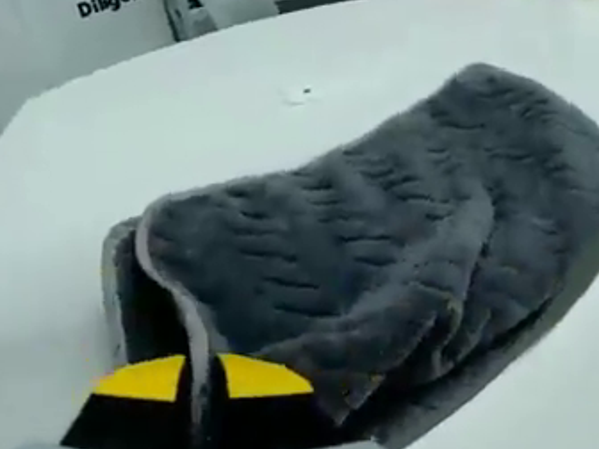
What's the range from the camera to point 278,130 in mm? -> about 360mm
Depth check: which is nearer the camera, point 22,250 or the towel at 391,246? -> the towel at 391,246
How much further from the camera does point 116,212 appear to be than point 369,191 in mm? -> about 72mm
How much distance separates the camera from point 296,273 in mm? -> about 174mm
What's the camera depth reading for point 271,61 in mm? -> about 558mm
